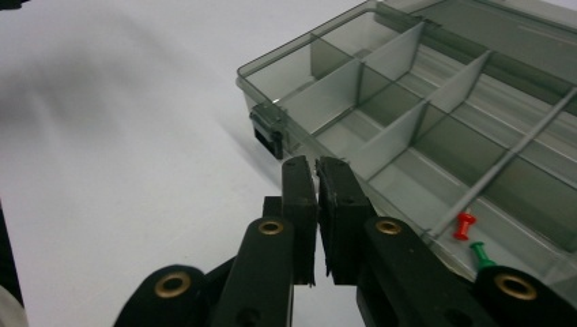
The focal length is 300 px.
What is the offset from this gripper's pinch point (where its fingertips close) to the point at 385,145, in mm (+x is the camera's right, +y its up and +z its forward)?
(45, 16, 50)

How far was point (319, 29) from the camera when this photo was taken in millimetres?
211

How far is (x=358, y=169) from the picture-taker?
0.522 feet

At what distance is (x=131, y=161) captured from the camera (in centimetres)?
20.7

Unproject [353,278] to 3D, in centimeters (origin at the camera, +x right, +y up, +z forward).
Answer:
(1.7, -3.0, 7.6)

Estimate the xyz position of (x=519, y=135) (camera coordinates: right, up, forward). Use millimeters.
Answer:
(150, 18, 190)

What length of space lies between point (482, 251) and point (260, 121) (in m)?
0.138

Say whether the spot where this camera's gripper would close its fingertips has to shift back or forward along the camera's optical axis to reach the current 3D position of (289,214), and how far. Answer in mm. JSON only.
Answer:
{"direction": "back", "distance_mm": 39}

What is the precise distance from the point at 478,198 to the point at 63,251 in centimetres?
24.2

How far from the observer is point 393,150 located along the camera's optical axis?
0.582 ft

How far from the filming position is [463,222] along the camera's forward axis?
155 millimetres

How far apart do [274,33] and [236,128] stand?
0.125m

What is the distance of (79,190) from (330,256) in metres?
0.192

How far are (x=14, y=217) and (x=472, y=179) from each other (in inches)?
11.12

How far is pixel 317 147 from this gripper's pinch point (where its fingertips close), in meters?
0.042

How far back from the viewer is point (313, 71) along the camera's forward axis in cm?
23.1

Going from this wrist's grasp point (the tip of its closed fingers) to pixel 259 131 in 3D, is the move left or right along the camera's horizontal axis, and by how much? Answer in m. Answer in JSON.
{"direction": "left", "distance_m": 0.027}

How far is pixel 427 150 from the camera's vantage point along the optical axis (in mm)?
182

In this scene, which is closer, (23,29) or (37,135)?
(37,135)

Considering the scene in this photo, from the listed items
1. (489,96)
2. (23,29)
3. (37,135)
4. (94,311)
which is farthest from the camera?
(23,29)

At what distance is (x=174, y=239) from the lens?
17.0 centimetres

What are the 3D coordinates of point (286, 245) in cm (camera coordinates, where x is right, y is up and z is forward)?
(0.0, -1.8, 6.3)

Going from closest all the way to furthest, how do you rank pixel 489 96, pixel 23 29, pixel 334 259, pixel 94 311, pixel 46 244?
pixel 334 259, pixel 94 311, pixel 46 244, pixel 489 96, pixel 23 29

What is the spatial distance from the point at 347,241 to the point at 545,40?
0.286 m

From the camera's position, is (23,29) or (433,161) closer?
(433,161)

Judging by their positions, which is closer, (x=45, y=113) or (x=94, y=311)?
(x=94, y=311)

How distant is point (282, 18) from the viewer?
0.303 m
